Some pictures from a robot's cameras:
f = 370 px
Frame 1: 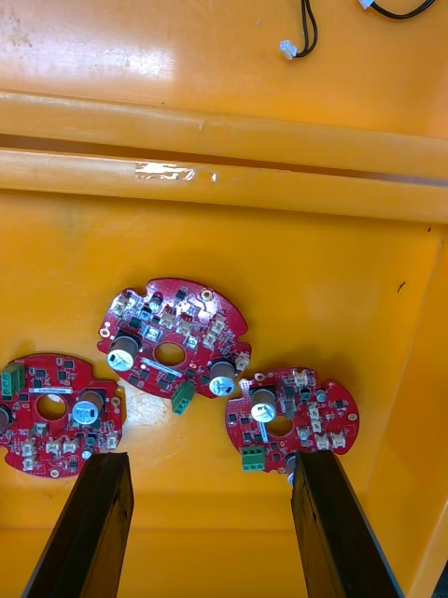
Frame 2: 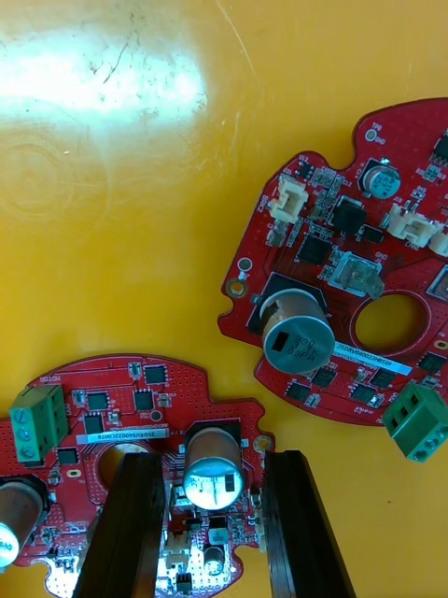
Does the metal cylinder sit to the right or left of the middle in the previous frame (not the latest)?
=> Left
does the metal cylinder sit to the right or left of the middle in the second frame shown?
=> Right
